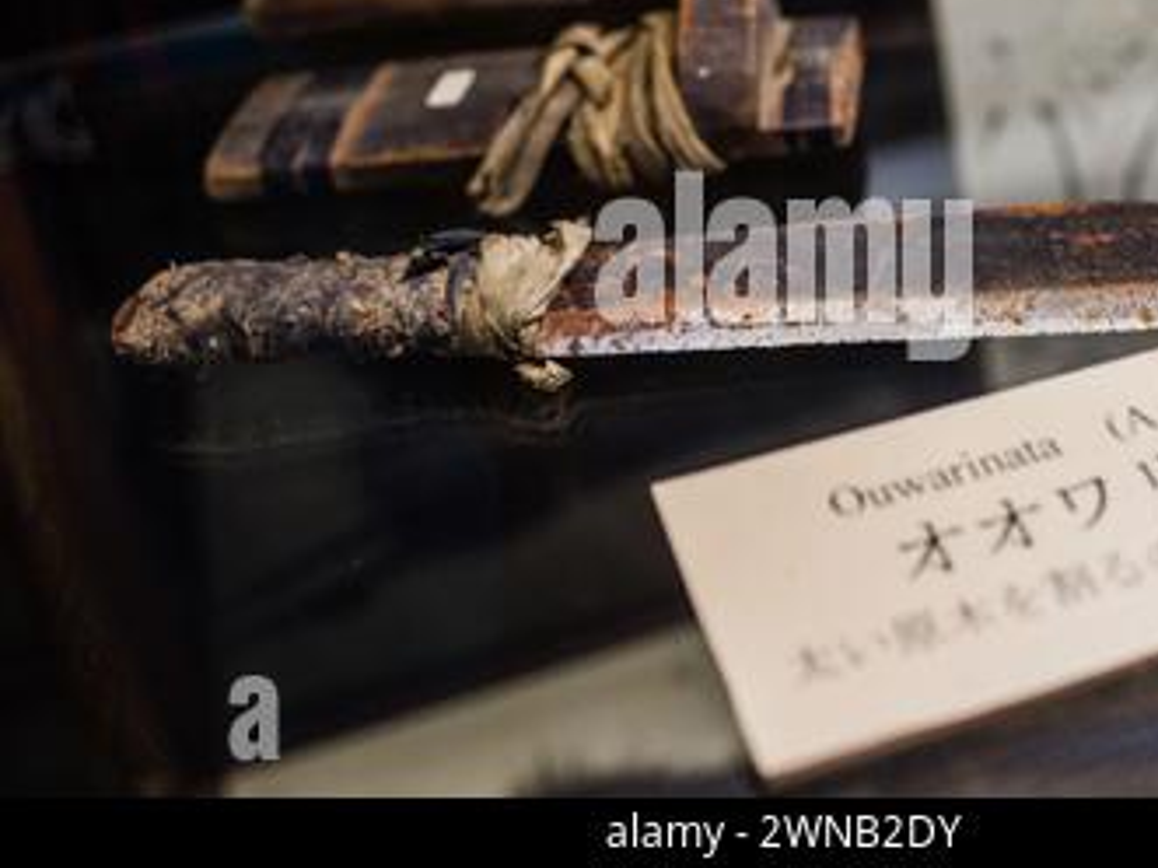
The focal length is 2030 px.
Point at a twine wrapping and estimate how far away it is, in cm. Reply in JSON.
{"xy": [596, 117], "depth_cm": 73.4}
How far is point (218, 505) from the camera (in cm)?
65.3
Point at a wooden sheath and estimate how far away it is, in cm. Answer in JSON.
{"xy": [477, 99], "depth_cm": 75.3}
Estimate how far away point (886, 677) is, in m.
0.559
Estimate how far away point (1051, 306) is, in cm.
64.4
